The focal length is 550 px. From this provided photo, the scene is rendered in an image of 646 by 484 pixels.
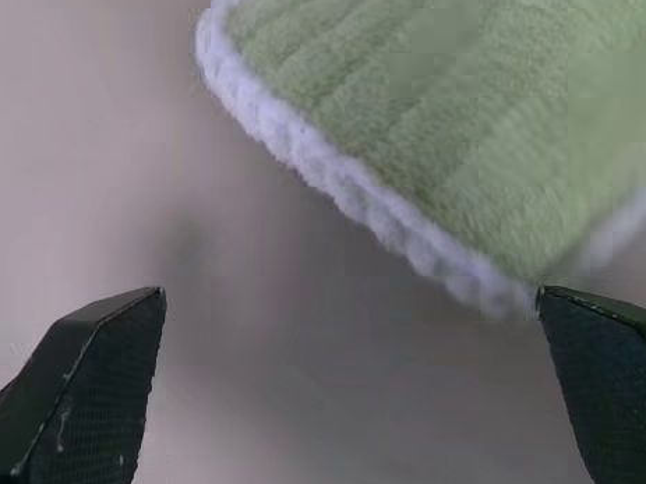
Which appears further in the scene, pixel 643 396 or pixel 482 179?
pixel 482 179

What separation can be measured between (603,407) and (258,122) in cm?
8.3

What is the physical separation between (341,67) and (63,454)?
0.287ft

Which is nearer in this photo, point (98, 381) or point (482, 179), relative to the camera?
point (98, 381)

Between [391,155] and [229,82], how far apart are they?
40 millimetres

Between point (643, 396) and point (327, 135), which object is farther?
point (327, 135)

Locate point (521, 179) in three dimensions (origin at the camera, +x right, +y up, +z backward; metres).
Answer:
(0.038, 0.012, -0.108)

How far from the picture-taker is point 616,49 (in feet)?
0.354

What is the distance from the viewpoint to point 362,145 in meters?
0.111

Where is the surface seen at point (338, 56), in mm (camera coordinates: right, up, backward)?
(3, 38, -115)

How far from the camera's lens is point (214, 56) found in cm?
12.2

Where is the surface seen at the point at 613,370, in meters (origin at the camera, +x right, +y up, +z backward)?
(0.041, -0.018, -0.078)

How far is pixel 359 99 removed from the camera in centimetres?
11.3

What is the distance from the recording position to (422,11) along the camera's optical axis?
114mm

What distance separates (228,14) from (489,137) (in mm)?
63

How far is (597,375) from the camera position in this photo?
0.270ft

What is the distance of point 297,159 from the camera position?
0.375 ft

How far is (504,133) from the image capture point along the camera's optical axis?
0.354 ft

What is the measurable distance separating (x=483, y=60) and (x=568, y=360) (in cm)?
5.9

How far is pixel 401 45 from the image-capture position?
11.3cm
